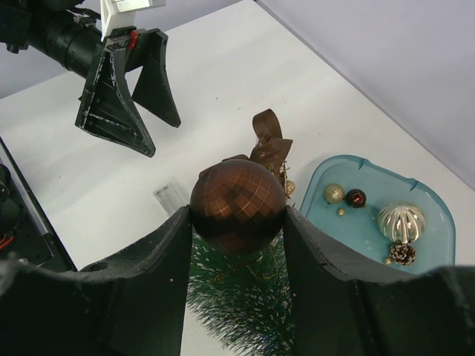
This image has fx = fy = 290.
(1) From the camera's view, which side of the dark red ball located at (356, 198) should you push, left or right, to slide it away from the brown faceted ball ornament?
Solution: left
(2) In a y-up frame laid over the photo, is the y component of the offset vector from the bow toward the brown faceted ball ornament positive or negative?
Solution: negative
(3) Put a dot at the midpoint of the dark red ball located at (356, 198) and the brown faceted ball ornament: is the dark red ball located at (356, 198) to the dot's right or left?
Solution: right
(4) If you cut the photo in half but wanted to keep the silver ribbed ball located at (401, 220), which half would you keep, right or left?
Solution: right
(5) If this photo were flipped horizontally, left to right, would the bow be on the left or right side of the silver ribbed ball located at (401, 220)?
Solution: right
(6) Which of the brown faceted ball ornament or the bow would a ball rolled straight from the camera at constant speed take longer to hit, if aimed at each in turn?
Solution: the bow
